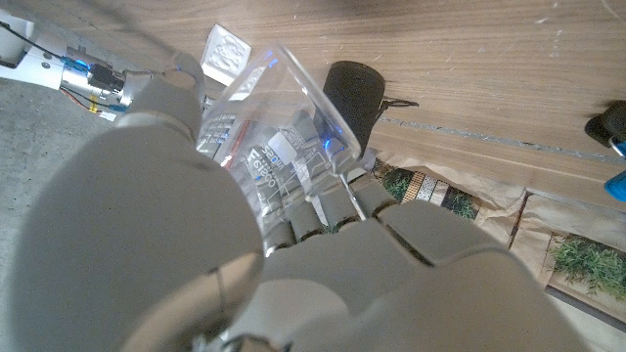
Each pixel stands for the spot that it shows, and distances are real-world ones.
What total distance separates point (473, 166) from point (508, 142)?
18.6 centimetres

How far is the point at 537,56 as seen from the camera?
0.168 m

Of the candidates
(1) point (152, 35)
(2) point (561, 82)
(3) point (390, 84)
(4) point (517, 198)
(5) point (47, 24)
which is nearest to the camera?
(2) point (561, 82)

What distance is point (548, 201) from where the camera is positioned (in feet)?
1.623

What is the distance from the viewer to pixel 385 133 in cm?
49.2

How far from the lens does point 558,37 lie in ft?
0.490

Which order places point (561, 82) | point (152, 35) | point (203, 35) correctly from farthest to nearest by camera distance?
1. point (152, 35)
2. point (203, 35)
3. point (561, 82)

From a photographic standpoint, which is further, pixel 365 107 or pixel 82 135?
pixel 82 135

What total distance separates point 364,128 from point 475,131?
187mm

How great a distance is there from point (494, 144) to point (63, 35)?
107.1 centimetres

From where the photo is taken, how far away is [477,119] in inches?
11.45

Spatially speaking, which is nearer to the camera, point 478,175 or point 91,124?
point 478,175

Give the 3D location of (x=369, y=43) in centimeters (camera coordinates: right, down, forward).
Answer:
(6.3, -13.0, 22.4)

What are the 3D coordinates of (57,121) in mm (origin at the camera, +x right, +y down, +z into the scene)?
(-749, -163, 654)

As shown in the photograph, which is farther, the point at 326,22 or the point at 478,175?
the point at 478,175

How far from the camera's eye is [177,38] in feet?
1.309

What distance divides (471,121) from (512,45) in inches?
5.96

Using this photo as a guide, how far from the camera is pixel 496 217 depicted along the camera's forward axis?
0.521m

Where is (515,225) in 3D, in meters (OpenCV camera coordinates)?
(0.480, 0.094, 0.505)

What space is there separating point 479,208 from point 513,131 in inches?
12.43

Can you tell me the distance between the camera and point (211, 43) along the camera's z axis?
296 mm

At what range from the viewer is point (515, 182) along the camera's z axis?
0.492 meters

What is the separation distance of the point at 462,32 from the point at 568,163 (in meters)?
0.307
